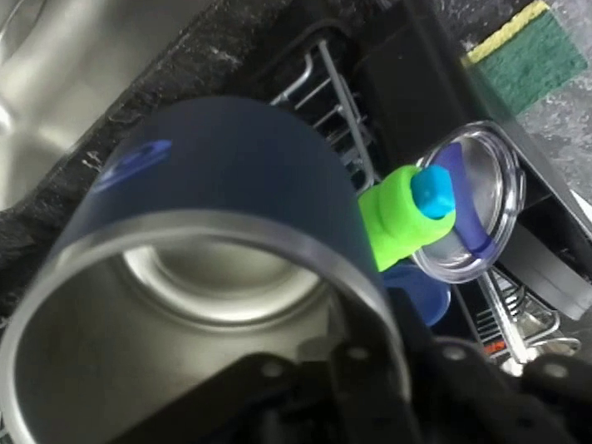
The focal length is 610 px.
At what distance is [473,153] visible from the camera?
348 mm

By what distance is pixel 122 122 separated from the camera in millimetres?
472

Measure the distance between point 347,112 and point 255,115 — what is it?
7.00 inches

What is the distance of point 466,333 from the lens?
21.77 inches

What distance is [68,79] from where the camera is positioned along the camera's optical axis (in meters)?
0.543

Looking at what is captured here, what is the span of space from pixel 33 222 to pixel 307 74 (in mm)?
307

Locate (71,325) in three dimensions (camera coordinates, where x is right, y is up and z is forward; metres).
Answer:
(-0.063, -0.029, 0.166)

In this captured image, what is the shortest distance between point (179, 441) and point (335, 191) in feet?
0.267

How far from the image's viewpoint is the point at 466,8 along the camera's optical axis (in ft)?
1.482

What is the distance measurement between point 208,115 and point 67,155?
1.189 ft

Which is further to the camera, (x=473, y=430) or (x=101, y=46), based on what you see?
(x=101, y=46)

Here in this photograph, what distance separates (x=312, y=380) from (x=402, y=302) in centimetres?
4.3

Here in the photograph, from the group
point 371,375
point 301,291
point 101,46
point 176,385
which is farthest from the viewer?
point 101,46

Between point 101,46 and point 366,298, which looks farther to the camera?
point 101,46

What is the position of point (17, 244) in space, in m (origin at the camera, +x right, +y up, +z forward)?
(-0.263, -0.021, 0.563)

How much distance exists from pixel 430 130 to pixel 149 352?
19.6 cm

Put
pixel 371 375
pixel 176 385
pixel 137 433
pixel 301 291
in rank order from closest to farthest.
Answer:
pixel 137 433
pixel 371 375
pixel 176 385
pixel 301 291

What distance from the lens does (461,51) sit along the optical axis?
14.60 inches

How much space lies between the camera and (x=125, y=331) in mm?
190

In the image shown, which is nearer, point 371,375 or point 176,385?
point 371,375

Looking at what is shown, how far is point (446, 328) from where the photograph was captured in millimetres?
565

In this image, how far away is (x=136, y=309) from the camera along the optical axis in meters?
0.198

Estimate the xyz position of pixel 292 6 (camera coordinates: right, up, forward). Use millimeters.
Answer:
(-3, 143, 415)
